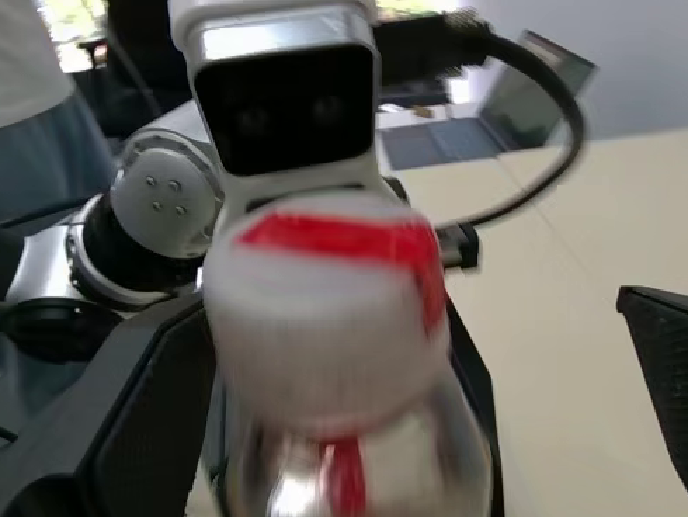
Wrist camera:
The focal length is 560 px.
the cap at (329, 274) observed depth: 0.083 m
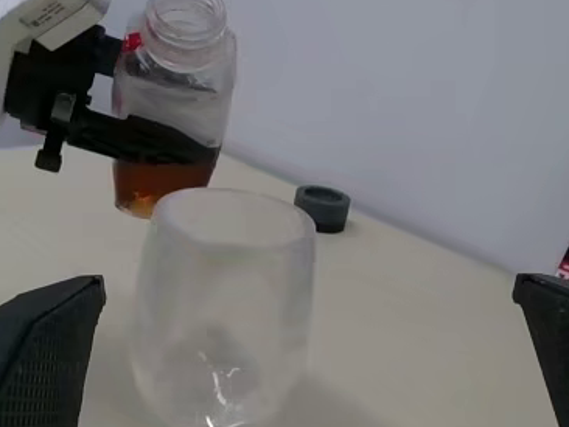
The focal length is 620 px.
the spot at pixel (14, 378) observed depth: 0.066 m
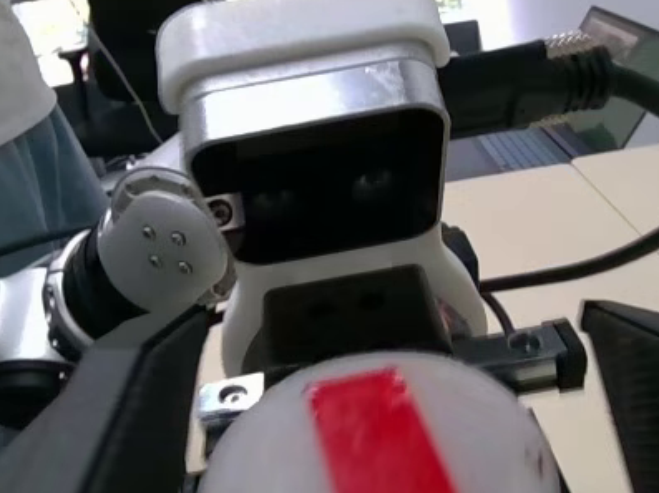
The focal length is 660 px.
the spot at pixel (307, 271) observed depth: 0.135 m
